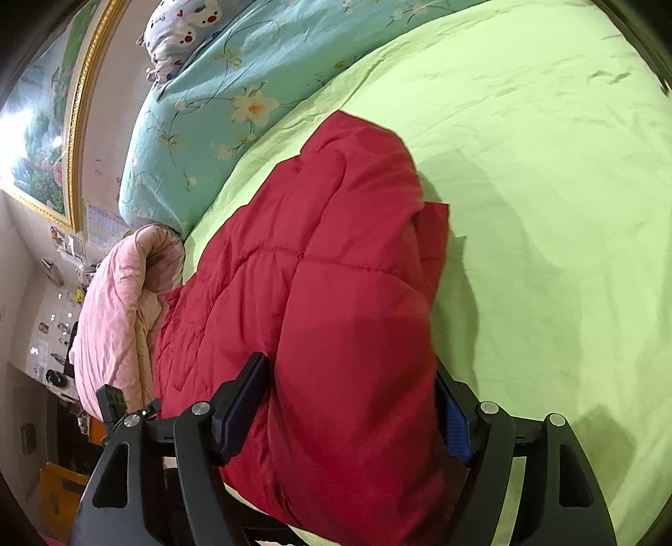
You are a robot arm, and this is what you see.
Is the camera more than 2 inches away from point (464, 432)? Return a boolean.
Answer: true
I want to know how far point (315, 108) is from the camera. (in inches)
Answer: 16.3
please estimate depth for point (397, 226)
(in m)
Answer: 0.107
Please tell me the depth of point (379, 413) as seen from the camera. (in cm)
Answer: 7.9
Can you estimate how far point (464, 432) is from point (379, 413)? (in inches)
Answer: 1.2
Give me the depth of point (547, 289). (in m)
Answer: 0.110
